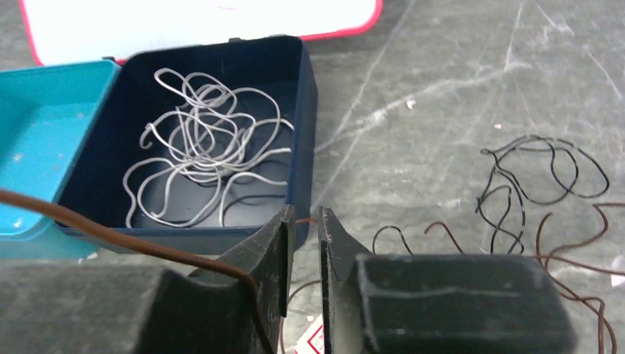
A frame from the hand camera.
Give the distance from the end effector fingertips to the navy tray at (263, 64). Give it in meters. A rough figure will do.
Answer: The fingertips are 0.22 meters from the navy tray at (263, 64).
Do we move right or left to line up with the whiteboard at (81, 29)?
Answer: It's left for the whiteboard at (81, 29).
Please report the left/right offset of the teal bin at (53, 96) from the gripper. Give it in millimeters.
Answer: That's 304 millimeters to the left.
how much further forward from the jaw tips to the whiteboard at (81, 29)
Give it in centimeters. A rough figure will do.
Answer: About 28 centimeters, forward only.
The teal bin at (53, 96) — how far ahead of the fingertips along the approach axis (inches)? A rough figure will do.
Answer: 9 inches or so.
